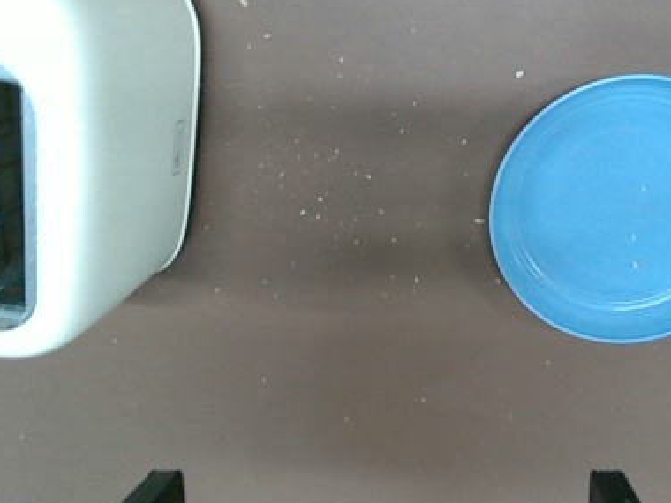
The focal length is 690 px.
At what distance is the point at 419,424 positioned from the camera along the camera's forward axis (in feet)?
1.888

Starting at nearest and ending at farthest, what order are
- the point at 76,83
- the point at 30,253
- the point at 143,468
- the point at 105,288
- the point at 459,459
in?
the point at 76,83, the point at 30,253, the point at 105,288, the point at 459,459, the point at 143,468

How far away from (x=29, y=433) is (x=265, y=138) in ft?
1.154

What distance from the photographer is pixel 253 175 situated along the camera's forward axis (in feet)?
1.712

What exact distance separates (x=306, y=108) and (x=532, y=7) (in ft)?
0.567

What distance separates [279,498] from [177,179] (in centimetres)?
30.8

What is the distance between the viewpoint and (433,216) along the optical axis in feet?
1.666

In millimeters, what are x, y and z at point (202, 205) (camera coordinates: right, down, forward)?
(-99, -35, 538)

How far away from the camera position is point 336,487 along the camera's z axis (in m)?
0.614

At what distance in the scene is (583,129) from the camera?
45.8 cm

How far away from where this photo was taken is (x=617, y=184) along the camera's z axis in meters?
0.468

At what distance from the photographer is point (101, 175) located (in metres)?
0.386

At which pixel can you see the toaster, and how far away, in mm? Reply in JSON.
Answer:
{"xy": [29, 140], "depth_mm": 363}

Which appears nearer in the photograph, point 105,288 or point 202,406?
point 105,288

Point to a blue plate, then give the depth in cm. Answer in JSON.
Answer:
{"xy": [633, 205], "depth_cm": 47.1}

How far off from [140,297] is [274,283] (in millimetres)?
111

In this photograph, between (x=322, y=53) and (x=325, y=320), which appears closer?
(x=322, y=53)

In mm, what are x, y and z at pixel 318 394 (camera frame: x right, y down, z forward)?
(-12, 119, 582)

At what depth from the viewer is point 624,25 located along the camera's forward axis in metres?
0.434
